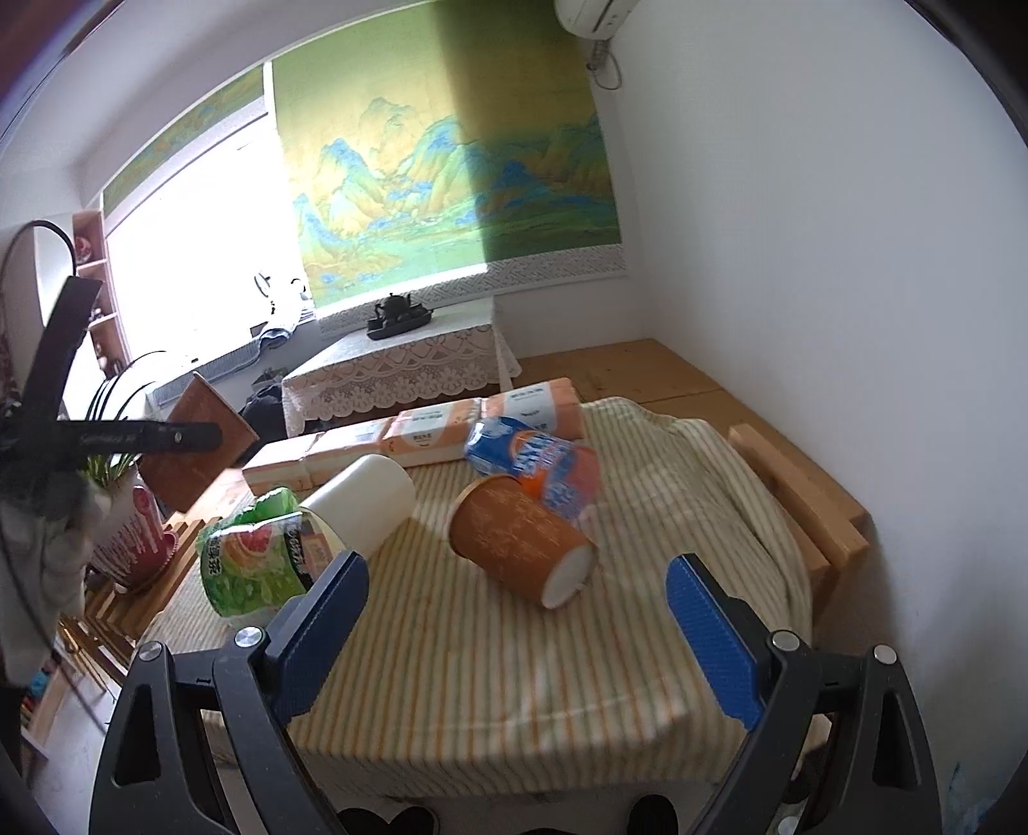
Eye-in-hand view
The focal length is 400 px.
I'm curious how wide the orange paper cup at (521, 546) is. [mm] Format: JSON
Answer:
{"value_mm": 57}
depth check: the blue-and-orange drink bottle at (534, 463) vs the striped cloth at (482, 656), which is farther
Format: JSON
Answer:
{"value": "blue-and-orange drink bottle"}
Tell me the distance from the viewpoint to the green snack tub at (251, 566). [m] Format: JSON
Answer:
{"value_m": 0.229}
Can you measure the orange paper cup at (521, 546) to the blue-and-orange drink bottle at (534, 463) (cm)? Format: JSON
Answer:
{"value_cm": 8.9}
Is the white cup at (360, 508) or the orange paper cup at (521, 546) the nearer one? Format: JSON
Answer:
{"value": "orange paper cup"}
